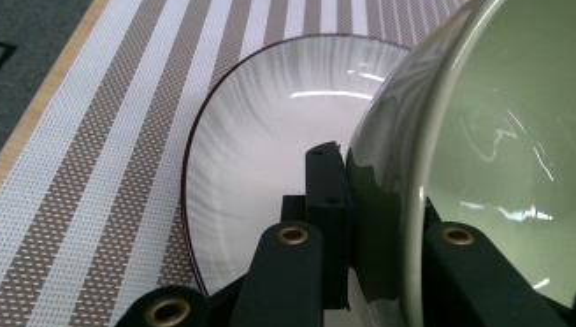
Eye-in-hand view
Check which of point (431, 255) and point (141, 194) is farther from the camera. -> Point (141, 194) is the farther one.
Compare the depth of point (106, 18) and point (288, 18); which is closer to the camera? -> Point (106, 18) is closer.
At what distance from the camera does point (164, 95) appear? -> Somewhere near 18.3cm.
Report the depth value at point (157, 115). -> Estimated at 17.7cm.
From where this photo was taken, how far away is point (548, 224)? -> Around 15.9cm.
